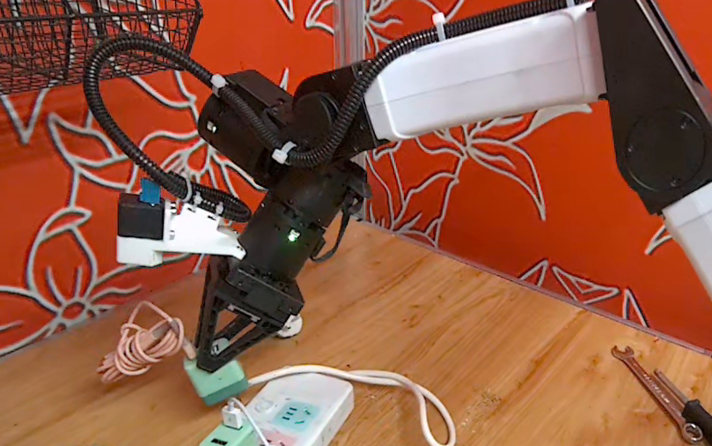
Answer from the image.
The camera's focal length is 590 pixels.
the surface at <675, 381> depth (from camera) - 62 cm.
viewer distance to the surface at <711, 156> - 35 cm.
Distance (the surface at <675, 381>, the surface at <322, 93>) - 49 cm.
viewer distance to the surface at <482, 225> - 95 cm.
